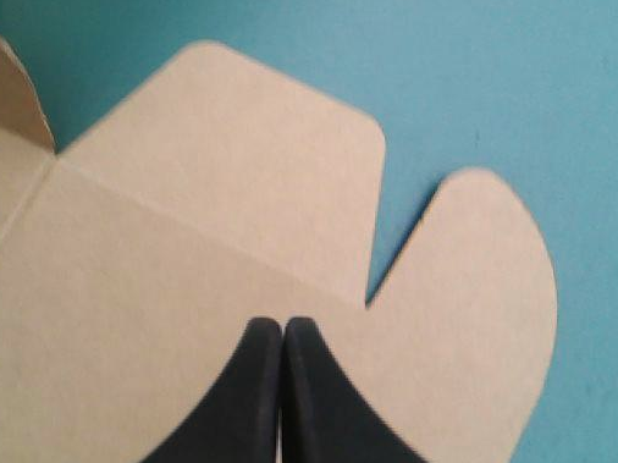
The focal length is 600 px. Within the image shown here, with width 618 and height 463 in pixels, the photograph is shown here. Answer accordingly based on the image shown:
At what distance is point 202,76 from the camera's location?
0.32m

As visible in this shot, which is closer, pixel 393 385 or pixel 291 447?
pixel 291 447

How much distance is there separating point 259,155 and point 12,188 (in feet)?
0.42

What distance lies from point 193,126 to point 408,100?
0.391ft

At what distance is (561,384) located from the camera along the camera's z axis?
332 millimetres

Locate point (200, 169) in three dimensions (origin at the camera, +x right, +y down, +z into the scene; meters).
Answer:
(-0.058, -0.033, 0.319)

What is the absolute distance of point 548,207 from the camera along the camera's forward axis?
1.112 ft

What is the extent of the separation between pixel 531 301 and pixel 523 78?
0.403 feet

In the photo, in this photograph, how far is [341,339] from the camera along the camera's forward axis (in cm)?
32.1

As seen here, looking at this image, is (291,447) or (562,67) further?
(562,67)

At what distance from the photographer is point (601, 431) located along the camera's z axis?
1.093 feet

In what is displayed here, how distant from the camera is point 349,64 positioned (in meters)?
0.33

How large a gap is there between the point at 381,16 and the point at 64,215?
0.20m

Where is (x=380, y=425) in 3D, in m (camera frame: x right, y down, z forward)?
(0.010, 0.026, 0.084)

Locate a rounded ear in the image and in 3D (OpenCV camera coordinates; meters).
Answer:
(484, 269), at (0.094, 0.020, 0.332)

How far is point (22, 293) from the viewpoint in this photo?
11.92 inches

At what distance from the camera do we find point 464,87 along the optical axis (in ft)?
1.11

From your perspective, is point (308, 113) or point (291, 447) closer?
point (291, 447)
